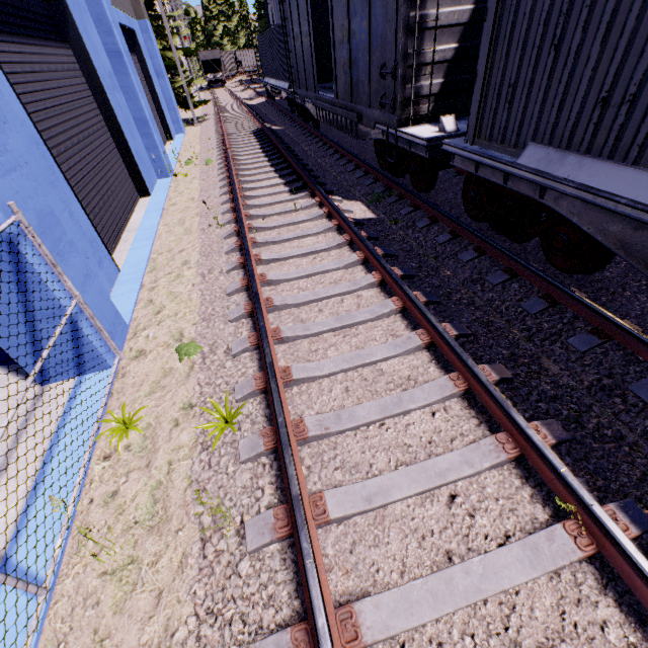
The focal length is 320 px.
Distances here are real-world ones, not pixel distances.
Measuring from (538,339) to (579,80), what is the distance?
300 cm

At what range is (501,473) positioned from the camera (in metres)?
2.89

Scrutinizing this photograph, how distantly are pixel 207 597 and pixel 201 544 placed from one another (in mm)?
391

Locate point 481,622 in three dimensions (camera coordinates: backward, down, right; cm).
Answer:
(-218, 201, 106)

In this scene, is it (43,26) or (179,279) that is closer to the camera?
(179,279)

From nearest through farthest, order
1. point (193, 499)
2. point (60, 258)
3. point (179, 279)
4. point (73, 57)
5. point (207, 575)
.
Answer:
point (207, 575), point (193, 499), point (60, 258), point (179, 279), point (73, 57)

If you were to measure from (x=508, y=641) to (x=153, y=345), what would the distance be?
495 cm

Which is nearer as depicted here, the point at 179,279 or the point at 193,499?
the point at 193,499

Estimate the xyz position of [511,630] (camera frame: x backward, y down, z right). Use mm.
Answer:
(-2129, 2012, 1234)

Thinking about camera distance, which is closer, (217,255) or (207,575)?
(207,575)

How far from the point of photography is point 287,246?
6.66 meters

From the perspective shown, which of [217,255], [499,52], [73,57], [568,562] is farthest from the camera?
[73,57]

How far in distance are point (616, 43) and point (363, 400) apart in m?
4.47

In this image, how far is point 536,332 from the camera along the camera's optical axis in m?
4.22

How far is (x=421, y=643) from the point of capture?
212cm

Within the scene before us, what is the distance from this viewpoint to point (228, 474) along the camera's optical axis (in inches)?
124

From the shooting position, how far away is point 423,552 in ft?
8.20

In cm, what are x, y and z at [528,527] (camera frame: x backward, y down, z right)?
(-255, 160, 161)

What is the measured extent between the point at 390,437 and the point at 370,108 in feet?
26.5

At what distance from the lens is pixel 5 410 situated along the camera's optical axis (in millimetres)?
4031

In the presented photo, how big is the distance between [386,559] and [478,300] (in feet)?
12.2

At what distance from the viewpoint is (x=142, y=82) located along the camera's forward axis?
15289mm

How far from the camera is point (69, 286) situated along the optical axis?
3.82 metres
